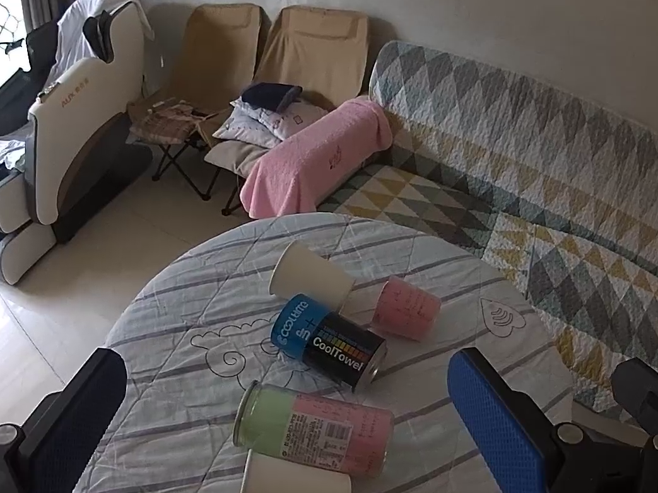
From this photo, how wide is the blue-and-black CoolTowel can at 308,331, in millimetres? My estimate is 60 millimetres.
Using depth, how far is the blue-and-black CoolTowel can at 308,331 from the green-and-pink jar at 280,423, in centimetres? 10.5 centimetres
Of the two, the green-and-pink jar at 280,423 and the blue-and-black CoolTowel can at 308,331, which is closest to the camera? The green-and-pink jar is closer to the camera.
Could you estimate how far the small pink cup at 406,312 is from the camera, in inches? Roughly 15.9 inches from the viewpoint.
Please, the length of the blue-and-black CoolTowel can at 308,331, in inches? around 4.6 inches
